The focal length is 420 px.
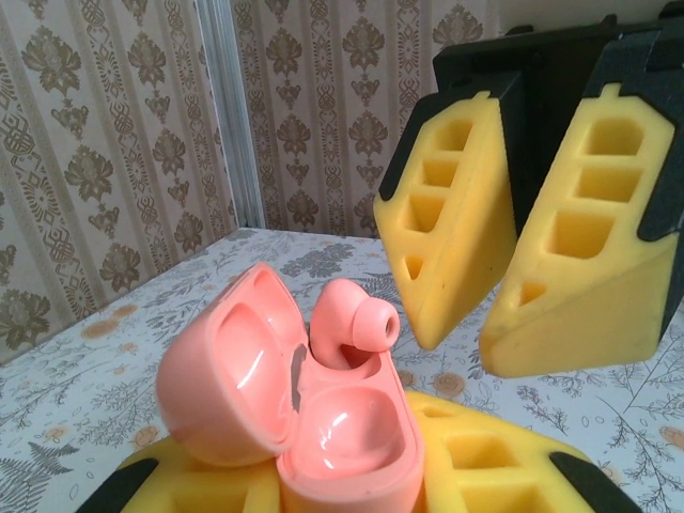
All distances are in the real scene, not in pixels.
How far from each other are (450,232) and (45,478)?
363mm

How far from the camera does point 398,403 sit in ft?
0.243

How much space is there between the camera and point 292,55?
0.684 metres

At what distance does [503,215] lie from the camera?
0.118 metres

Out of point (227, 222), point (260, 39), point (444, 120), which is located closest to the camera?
point (444, 120)

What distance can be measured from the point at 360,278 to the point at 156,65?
0.444 metres

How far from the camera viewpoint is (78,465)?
313mm

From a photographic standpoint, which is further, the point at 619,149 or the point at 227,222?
the point at 227,222

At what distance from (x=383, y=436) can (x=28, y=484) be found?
359 mm

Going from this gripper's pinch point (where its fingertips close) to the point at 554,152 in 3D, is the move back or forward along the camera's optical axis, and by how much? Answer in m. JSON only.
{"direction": "forward", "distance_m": 0.035}

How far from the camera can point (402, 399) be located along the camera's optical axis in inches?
2.98

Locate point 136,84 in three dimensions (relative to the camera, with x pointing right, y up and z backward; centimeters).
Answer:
(-30.2, 24.8, -59.5)

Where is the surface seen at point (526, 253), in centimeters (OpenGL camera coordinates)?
(3.7, 0.1, -8.4)

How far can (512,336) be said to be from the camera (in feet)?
0.264

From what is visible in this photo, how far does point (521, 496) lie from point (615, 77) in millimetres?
87

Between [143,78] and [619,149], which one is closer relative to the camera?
[619,149]

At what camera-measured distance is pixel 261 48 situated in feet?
2.302

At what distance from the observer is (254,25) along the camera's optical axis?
68.9 centimetres

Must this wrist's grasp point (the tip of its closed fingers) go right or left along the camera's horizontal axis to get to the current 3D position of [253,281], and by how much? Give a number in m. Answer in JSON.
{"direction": "left", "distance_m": 0.021}

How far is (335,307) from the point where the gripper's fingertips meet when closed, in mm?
23

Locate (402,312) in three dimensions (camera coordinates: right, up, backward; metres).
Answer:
(0.065, -0.063, -0.478)

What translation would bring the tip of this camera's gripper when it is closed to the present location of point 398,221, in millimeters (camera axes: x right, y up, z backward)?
(12, 43, -13)

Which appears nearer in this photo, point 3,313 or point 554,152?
point 554,152

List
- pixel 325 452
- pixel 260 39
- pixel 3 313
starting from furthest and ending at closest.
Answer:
pixel 260 39 > pixel 3 313 > pixel 325 452

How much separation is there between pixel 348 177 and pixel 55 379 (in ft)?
1.674

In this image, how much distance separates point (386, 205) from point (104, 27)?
61.7 centimetres

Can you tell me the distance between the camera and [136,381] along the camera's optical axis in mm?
398
